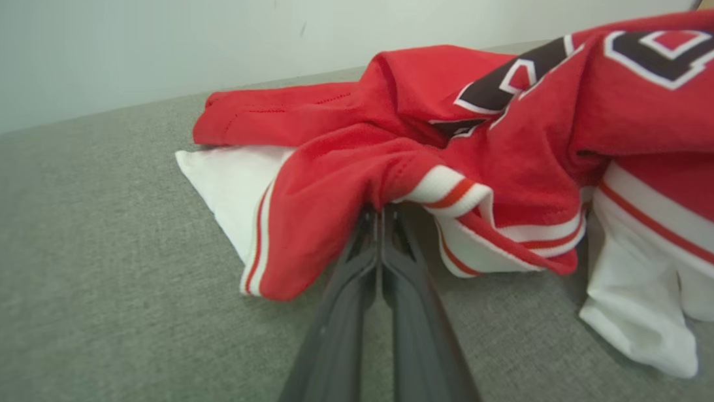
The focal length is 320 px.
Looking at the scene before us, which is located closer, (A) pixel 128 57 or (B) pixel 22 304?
(B) pixel 22 304

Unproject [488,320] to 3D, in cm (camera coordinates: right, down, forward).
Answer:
(5.2, 4.7, 12.4)

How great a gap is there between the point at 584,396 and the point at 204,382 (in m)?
0.13

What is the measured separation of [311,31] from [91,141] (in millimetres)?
312

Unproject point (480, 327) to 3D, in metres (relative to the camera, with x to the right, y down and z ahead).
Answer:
(0.047, 0.049, 0.122)

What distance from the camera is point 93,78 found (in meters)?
0.34

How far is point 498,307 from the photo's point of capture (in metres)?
0.13

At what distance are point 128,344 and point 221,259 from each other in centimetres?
4.1

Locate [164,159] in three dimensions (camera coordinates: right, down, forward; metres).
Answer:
(-0.109, -0.024, 0.183)

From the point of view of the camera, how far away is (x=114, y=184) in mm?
163

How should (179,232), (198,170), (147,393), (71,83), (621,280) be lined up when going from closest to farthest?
1. (147,393)
2. (621,280)
3. (179,232)
4. (198,170)
5. (71,83)

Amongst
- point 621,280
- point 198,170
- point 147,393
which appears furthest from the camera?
point 198,170

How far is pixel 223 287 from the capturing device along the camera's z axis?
0.12 metres

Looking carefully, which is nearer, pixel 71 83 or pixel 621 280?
pixel 621 280

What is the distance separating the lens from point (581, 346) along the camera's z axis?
0.12 metres

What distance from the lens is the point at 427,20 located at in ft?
1.60

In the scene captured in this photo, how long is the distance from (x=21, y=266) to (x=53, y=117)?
317mm

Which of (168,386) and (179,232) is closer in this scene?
(168,386)

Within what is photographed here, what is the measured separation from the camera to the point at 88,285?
0.397 feet

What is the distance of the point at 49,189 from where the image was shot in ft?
0.52

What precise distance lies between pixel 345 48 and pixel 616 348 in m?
0.46

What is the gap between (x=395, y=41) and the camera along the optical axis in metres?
0.48

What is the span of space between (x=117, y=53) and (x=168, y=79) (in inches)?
2.12
